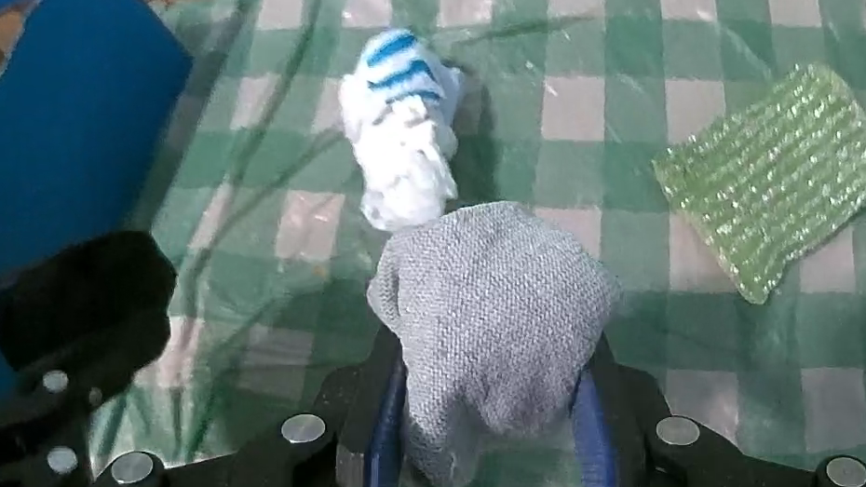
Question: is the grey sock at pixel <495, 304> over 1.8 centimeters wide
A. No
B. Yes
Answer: B

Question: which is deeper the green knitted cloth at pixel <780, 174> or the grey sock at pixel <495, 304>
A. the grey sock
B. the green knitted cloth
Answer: B

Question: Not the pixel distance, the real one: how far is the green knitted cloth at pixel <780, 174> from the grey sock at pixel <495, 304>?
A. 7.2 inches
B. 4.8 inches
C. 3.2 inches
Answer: A

